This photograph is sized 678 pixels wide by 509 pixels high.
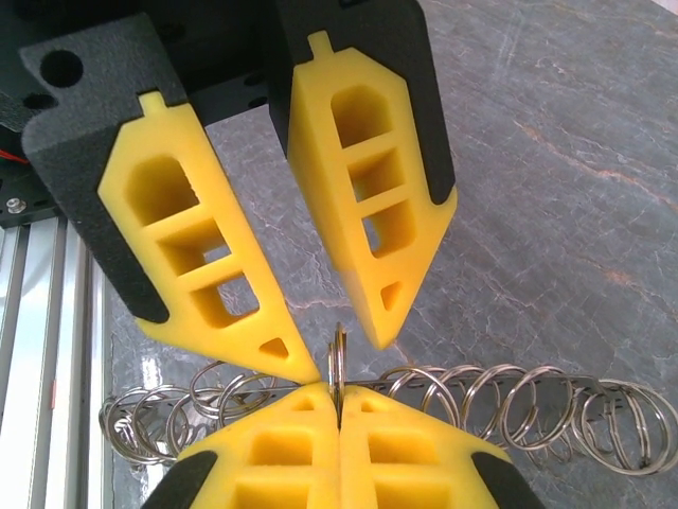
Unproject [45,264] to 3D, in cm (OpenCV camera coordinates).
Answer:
(-23.3, 1.1, 32.0)

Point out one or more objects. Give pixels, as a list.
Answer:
- keyring chain [499,408]
- thin ring [337,360]

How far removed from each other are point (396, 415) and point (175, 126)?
0.212 feet

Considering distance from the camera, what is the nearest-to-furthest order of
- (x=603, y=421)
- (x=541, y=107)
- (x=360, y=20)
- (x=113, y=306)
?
1. (x=360, y=20)
2. (x=603, y=421)
3. (x=113, y=306)
4. (x=541, y=107)

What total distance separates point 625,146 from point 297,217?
31.6 cm

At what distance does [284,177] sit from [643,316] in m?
0.296

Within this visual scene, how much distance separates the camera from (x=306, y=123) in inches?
3.17

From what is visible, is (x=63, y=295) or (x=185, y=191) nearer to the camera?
(x=185, y=191)

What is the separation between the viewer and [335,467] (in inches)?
2.37

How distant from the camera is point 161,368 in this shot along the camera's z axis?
0.269 metres

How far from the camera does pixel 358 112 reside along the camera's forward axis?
0.285 ft

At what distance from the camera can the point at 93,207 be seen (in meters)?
0.071

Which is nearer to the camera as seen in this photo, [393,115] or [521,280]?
[393,115]

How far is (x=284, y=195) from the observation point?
356 millimetres

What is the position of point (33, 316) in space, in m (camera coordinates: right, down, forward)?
(-0.222, 0.047, 0.294)

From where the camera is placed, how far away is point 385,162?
0.090 metres

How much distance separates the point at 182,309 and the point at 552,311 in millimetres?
276

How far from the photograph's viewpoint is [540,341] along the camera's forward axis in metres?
0.276
